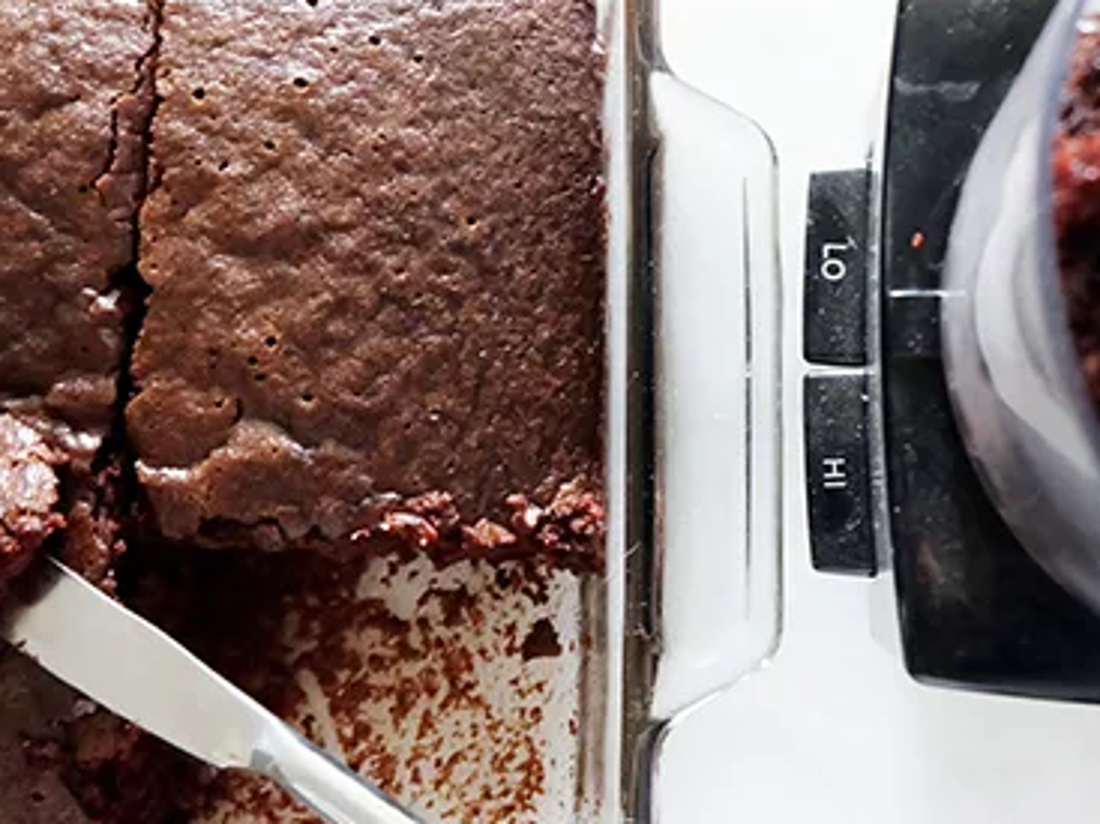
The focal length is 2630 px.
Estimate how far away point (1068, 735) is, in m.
0.546
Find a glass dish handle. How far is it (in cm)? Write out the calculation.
Position in the image: (714, 397)
Endpoints: (708, 97), (714, 690)
Size in the image = sqrt((714 - 708)^2 + (690 - 97)^2) = 593 px
Physical size ≈ 11.5 cm
Distance = focal length * physical size / size in the image = 2630 * 11.5 / 593 = 51.0 cm
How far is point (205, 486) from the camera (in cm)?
49.6
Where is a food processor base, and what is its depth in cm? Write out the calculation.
Position in the image: (906, 406)
Endpoints: (900, 4), (990, 687)
Size in the image = sqrt((990 - 900)^2 + (687 - 4)^2) = 689 px
Physical size ≈ 11.8 cm
Distance = focal length * physical size / size in the image = 2630 * 11.8 / 689 = 45.0 cm
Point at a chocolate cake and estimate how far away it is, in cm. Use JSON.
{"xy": [376, 217], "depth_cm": 49.6}
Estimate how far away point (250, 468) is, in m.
0.495
